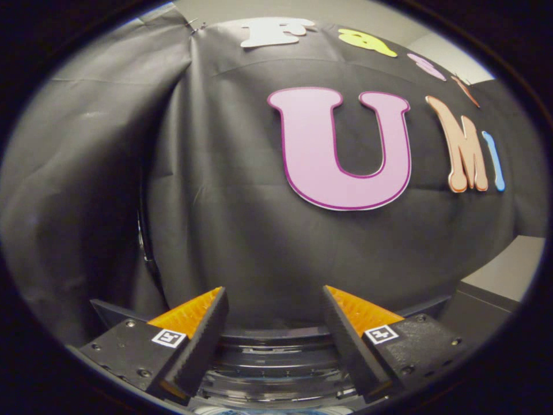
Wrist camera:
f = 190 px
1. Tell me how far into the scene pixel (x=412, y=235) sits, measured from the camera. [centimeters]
29.0
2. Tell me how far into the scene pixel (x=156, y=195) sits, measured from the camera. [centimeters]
35.7
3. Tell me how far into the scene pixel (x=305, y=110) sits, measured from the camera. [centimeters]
31.6
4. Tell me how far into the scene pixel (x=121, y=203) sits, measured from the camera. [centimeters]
29.0
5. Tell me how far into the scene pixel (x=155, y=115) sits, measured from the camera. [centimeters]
32.8
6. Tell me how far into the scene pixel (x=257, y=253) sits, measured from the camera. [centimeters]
32.7
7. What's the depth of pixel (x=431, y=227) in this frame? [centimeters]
28.4
